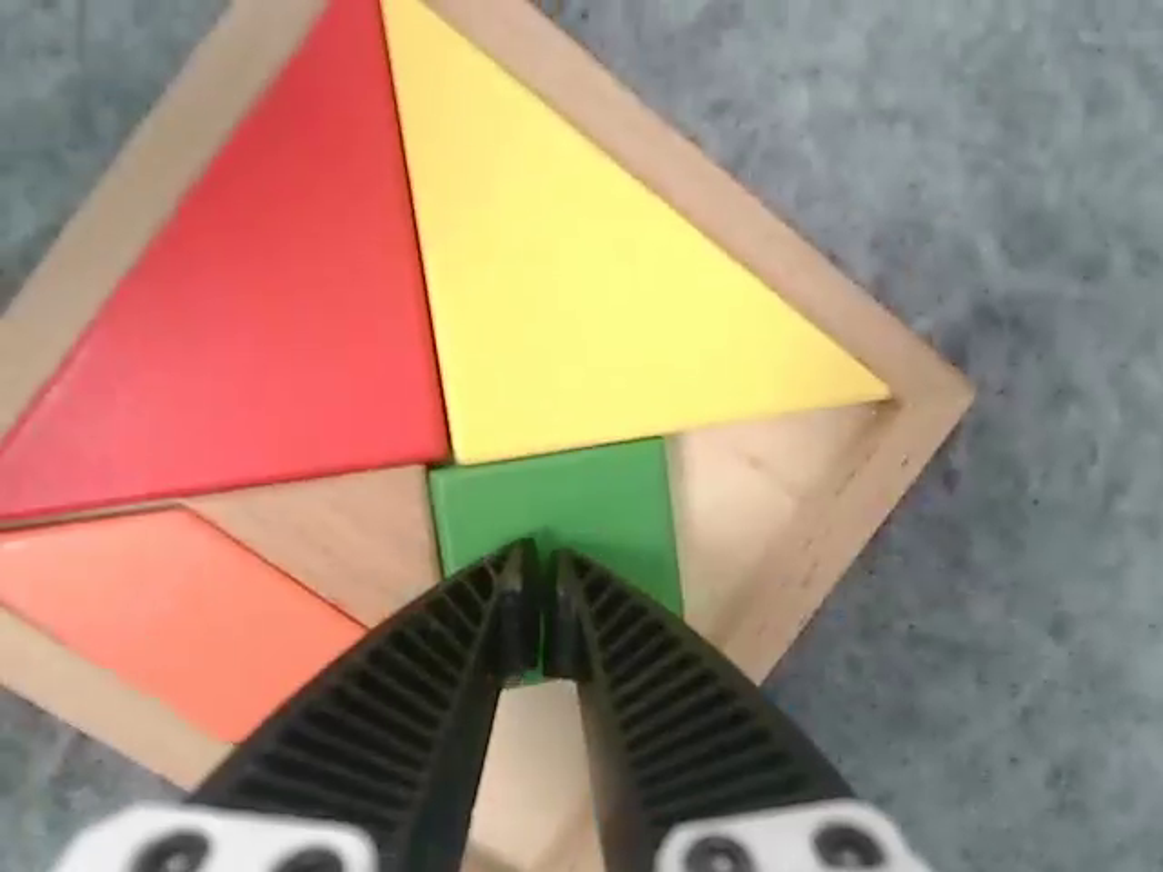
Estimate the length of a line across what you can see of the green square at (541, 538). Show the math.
Physical size ≈ 3.5 cm
Opposite edges: (439, 549), (672, 525)
Apparent size = √((672 - 439)² + (549 - 525)²) = 234 px
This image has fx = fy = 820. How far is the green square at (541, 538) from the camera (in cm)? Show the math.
Distance from the camera = focal length × physical size / apparent size = 820 × 3.5 / 234 = 12.3 cm
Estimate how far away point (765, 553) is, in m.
0.14
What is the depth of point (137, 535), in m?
0.12
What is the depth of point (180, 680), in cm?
11.9
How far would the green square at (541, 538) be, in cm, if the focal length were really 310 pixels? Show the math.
Distance from the camera = focal length × physical size / apparent size = 310 × 3.5 / 234 = 4.6 cm
